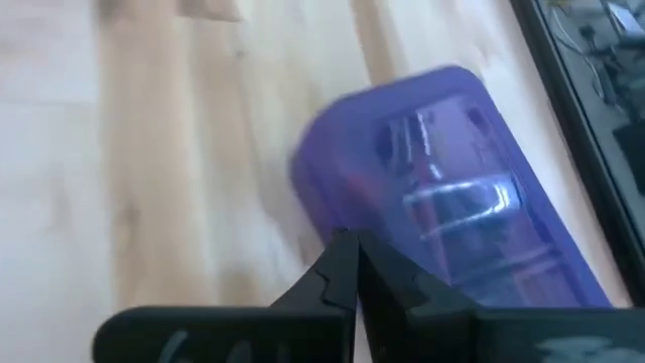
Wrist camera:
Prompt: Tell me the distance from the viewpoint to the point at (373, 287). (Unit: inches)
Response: Roughly 3.1 inches.

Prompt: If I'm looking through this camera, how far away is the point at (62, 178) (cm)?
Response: Roughly 15.2 centimetres.

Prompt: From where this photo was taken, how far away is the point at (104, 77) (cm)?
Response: Roughly 17.3 centimetres.

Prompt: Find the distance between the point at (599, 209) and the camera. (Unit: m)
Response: Roughly 0.316 metres.

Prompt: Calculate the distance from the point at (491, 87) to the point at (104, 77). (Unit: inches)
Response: Roughly 12.3 inches.

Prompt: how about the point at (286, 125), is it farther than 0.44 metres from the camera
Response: No.

